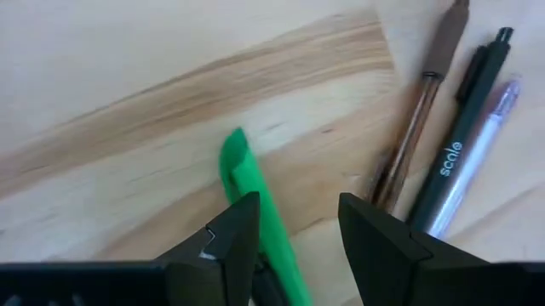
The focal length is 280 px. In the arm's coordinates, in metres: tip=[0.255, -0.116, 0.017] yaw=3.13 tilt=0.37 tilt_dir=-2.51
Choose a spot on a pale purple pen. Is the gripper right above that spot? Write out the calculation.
Pale purple pen: pixel (490, 128)
Where the gripper would land: (285, 193)
Gap right in the image: about 0.101 m
Gap up in the image: about 0.029 m
Image right, in the arm's axes = (cos(yaw), sin(yaw)) = (cos(3.13), sin(3.13)) = (-1.000, 0.012)
Image up, in the arm's axes = (-sin(yaw), cos(yaw)) = (-0.012, -1.000)
Move = gap right * image right + gap up * image up = 0.101 * (-1.000, 0.012) + 0.029 * (-0.012, -1.000) = (-0.101, -0.028) m
Goal = tip + move = (0.255, -0.116) + (-0.101, -0.028) = (0.154, -0.144) m
Distance to move = sqrt((-0.101)^2 + (-0.028)^2) = 0.105 m
Lined up (within 0.02 m)? 0.105 >= 0.02, so no
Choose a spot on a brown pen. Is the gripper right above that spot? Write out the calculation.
Brown pen: pixel (421, 110)
Where the gripper would land: (285, 193)
Gap right in the image: about 0.067 m
Gap up in the image: about 0.038 m
Image right, in the arm's axes = (cos(yaw), sin(yaw)) = (cos(3.13), sin(3.13)) = (-1.000, 0.012)
Image up, in the arm's axes = (-sin(yaw), cos(yaw)) = (-0.012, -1.000)
Move = gap right * image right + gap up * image up = 0.067 * (-1.000, 0.012) + 0.038 * (-0.012, -1.000) = (-0.067, -0.037) m
Goal = tip + move = (0.255, -0.116) + (-0.067, -0.037) = (0.188, -0.153) m
Distance to move = sqrt((-0.067)^2 + (-0.037)^2) = 0.077 m
Lined up (within 0.02 m)? 0.077 >= 0.02, so no
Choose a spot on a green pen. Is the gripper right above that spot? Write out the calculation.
Green pen: pixel (247, 174)
Where the gripper would land: (285, 193)
Gap right in the image: about -0.019 m
Gap up in the image: about 0.011 m
Image right, in the arm's axes = (cos(yaw), sin(yaw)) = (cos(3.13), sin(3.13)) = (-1.000, 0.012)
Image up, in the arm's axes = (-sin(yaw), cos(yaw)) = (-0.012, -1.000)
Move = gap right * image right + gap up * image up = -0.019 * (-1.000, 0.012) + 0.011 * (-0.012, -1.000) = (0.019, -0.011) m
Goal = tip + move = (0.255, -0.116) + (0.019, -0.011) = (0.274, -0.127) m
Distance to move = sqrt(0.019^2 + (-0.011)^2) = 0.022 m
Lined up (within 0.02 m)? 0.022 >= 0.02, so no
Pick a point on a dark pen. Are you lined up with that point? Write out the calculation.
Dark pen: pixel (464, 136)
Where the gripper would land: (285, 193)
Gap right in the image: about 0.089 m
Gap up in the image: about 0.025 m
Image right, in the arm's axes = (cos(yaw), sin(yaw)) = (cos(3.13), sin(3.13)) = (-1.000, 0.012)
Image up, in the arm's axes = (-sin(yaw), cos(yaw)) = (-0.012, -1.000)
Move = gap right * image right + gap up * image up = 0.089 * (-1.000, 0.012) + 0.025 * (-0.012, -1.000) = (-0.089, -0.024) m
Goal = tip + move = (0.255, -0.116) + (-0.089, -0.024) = (0.166, -0.140) m
Distance to move = sqrt((-0.089)^2 + (-0.024)^2) = 0.092 m
Lined up (within 0.02 m)? 0.092 >= 0.02, so no
